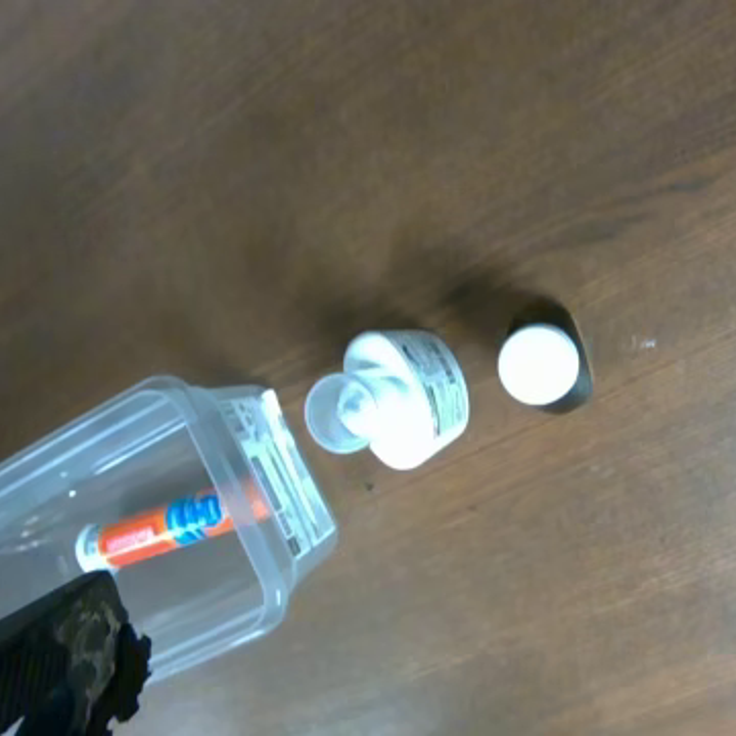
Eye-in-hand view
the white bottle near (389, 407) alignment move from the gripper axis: Left by 2.2 centimetres, down by 5.8 centimetres
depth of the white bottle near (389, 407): 27.2 centimetres
